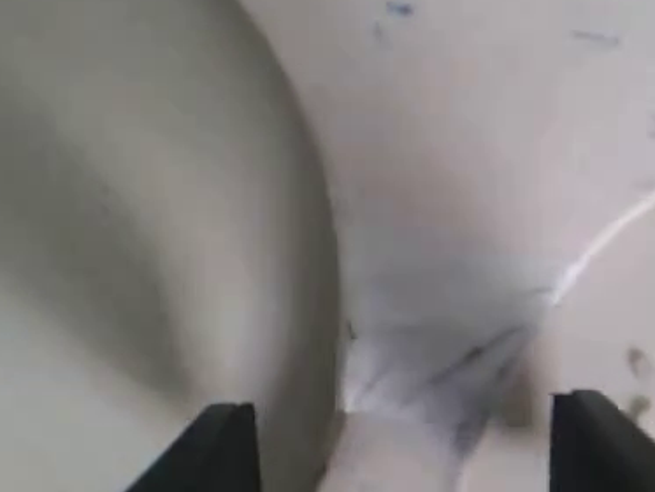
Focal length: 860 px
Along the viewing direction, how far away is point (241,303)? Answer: Roughly 13.3cm.
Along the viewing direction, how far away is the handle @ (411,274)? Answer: Roughly 11.7cm.
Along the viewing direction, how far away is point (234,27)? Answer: Roughly 12.5cm.
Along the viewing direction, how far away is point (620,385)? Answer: Roughly 12.6cm.
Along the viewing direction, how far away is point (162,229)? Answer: Roughly 13.3cm.
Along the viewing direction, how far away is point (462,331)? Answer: Roughly 11.7cm.
